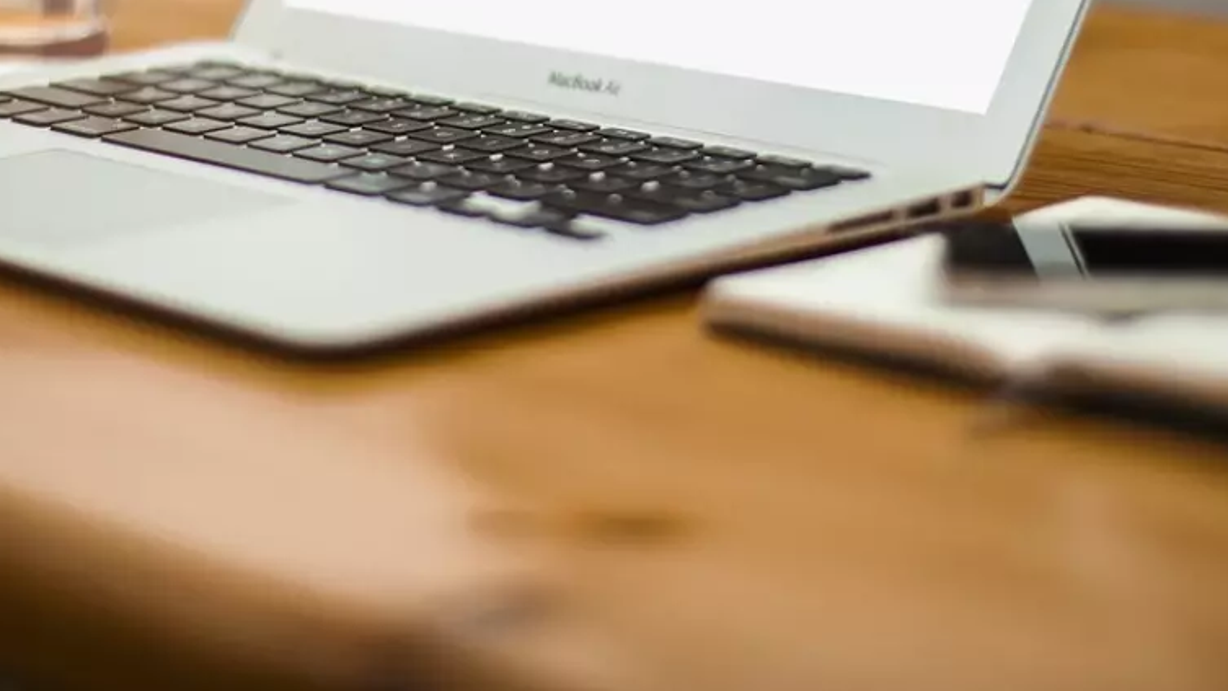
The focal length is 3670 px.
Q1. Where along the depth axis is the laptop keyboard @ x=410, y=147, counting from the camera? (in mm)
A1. 1024 millimetres

